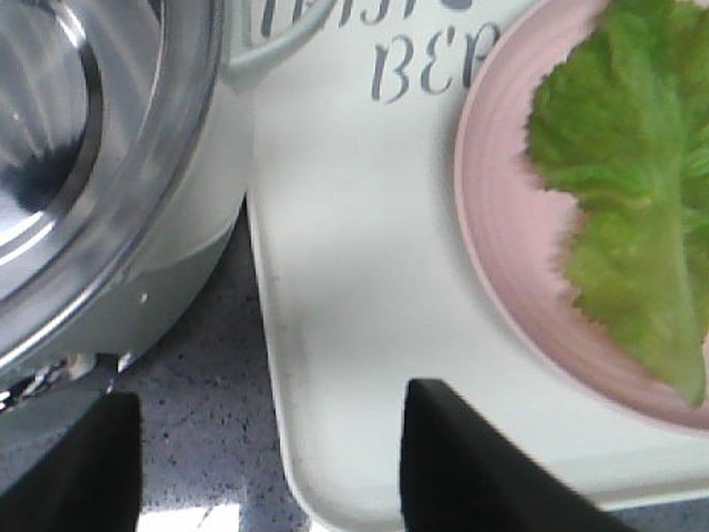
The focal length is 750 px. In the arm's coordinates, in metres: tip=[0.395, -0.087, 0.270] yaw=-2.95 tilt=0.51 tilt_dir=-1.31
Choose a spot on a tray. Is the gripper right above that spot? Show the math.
Tray: at (374, 301)
Going straight down, the gripper lands at: (271, 378)
Gap right in the image ≈ 0.042 m
Gap up in the image ≈ 0.033 m
Image right, in the arm's axes = (cos(yaw), sin(yaw)) = (cos(-2.95), sin(-2.95)) = (-0.982, -0.190)
Image up, in the arm's axes = (-sin(yaw), cos(yaw)) = (0.190, -0.982)
Move = gap right × image right + gap up × image up = 0.042 × (-0.982, -0.190) + 0.033 × (0.190, -0.982) = (-0.035, -0.040) m
Target = tip + move = (0.395, -0.087) + (-0.035, -0.040) = (0.360, -0.127) m
Distance to move = √((-0.035)² + (-0.040)²) = 0.053 m
Lined up (within 0.02 m)? 0.053 ≥ 0.02, so no
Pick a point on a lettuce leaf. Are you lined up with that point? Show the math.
Lettuce leaf: at (650, 124)
Going straight down, the gripper lands at: (271, 378)
Gap right in the image ≈ 0.148 m
Gap up in the image ≈ 0.103 m
Image right, in the arm's axes = (cos(yaw), sin(yaw)) = (cos(-2.95), sin(-2.95)) = (-0.982, -0.190)
Image up, in the arm's axes = (-sin(yaw), cos(yaw)) = (0.190, -0.982)
Move = gap right × image right + gap up × image up = 0.148 × (-0.982, -0.190) + 0.103 × (0.190, -0.982) = (-0.126, -0.129) m
Target = tip + move = (0.395, -0.087) + (-0.126, -0.129) = (0.269, -0.216) m
Distance to move = √((-0.126)² + (-0.129)²) = 0.180 m
Lined up (within 0.02 m)? 0.180 ≥ 0.02, so no
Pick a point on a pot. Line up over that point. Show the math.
Pot: at (25, 82)
Going straight down, the gripper lands at: (271, 378)
Gap right in the image ≈ -0.101 m
Gap up in the image ≈ 0.118 m
Image right, in the arm's axes = (cos(yaw), sin(yaw)) = (cos(-2.95), sin(-2.95)) = (-0.982, -0.190)
Image up, in the arm's axes = (-sin(yaw), cos(yaw)) = (0.190, -0.982)
Move = gap right × image right + gap up × image up = -0.101 × (-0.982, -0.190) + 0.118 × (0.190, -0.982) = (0.122, -0.097) m
Target = tip + move = (0.395, -0.087) + (0.122, -0.097) = (0.517, -0.184) m
Distance to move = √(0.122² + (-0.097)²) = 0.156 m
Lined up already (within 0.02 m)? 0.156 ≥ 0.02, so no
